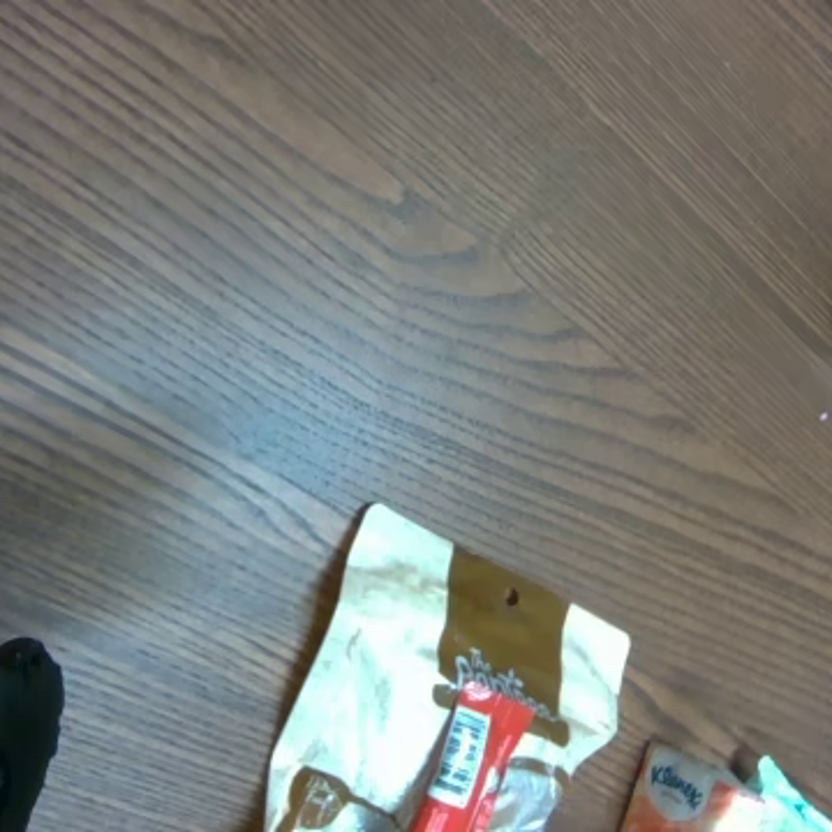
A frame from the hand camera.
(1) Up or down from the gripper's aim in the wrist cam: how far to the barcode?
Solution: Down 16.0cm
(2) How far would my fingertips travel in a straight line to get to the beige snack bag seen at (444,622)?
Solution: 19.5cm
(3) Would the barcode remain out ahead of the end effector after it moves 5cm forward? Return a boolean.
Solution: True
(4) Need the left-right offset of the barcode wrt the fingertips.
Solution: Right 0.6cm
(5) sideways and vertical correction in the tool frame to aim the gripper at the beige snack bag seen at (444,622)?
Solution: Right 0.1cm, down 12.4cm
